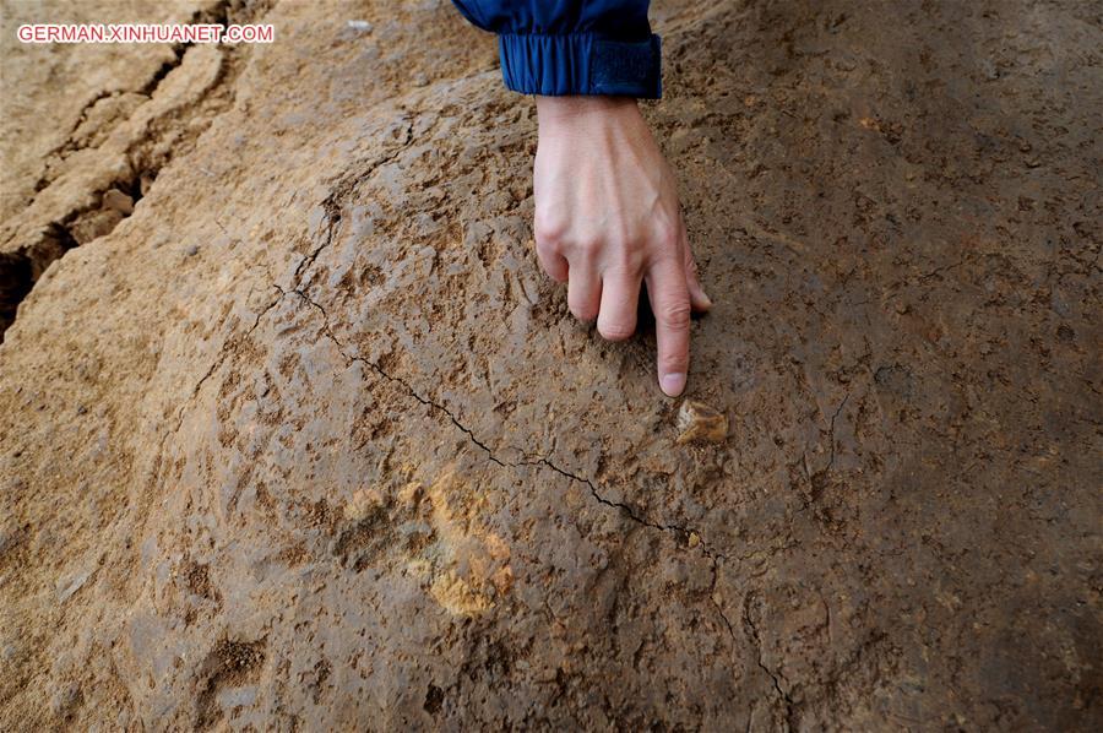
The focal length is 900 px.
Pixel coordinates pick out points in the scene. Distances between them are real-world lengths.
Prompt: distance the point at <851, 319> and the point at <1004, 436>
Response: 11.8 centimetres.

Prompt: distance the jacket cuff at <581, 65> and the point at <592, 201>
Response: 7.8 centimetres.

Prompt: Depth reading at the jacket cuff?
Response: 51.5 centimetres.

